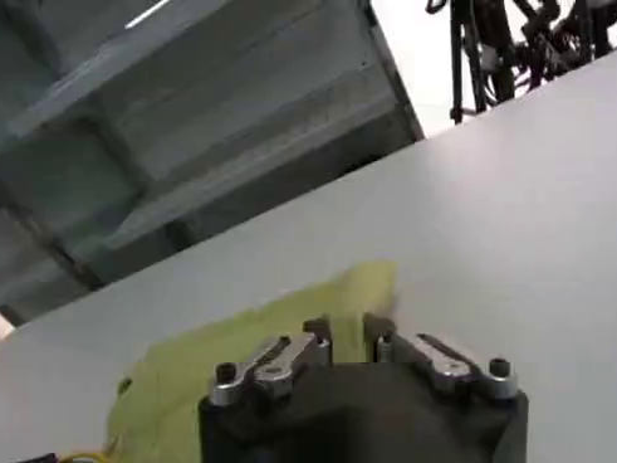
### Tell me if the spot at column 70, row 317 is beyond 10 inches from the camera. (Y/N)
Y.

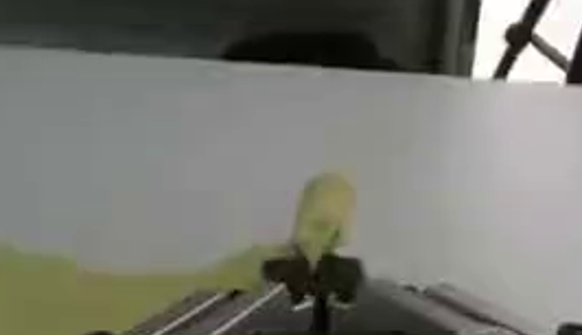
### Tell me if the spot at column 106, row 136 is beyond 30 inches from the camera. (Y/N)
N.

